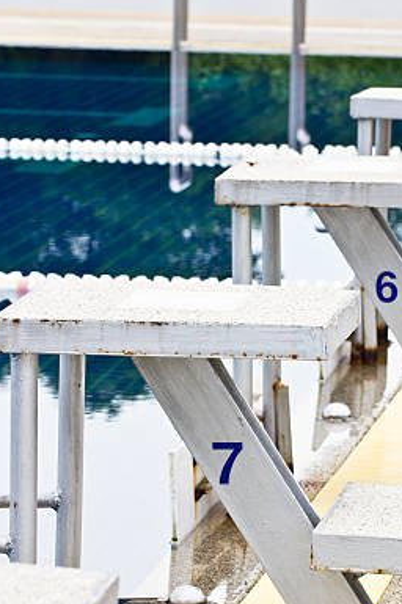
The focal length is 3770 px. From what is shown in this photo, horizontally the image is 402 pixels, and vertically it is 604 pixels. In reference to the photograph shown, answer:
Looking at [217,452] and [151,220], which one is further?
[151,220]

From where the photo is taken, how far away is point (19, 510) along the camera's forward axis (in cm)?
515

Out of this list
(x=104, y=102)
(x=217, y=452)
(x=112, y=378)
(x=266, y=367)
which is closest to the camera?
(x=217, y=452)

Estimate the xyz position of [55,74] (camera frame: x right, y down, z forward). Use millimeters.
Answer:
(-936, -1467, 24292)

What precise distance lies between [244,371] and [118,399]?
2675 mm

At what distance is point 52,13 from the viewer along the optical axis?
91.9ft

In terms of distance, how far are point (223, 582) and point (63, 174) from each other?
10900 mm

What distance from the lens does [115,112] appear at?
21390mm

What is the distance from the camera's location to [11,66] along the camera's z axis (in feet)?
81.6

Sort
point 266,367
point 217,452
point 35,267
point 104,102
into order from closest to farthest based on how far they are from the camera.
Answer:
1. point 217,452
2. point 266,367
3. point 35,267
4. point 104,102

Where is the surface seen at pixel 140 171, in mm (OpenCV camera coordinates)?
(-289, -623, 18000)

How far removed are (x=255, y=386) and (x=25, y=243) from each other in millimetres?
4783

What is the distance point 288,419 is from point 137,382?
250 centimetres

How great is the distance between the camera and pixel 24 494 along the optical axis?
16.9 feet

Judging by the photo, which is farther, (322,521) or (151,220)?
(151,220)

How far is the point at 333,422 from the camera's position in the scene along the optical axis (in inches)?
365

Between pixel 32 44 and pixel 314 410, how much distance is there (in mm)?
15366

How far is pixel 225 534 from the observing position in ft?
24.8

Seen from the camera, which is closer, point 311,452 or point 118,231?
point 311,452

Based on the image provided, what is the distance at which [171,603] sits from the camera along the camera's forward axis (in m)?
6.75

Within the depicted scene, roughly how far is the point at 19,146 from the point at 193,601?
12183 millimetres

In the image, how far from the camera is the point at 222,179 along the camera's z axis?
249 inches

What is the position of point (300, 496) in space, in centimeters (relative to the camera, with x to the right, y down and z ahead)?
(14, 27, 527)
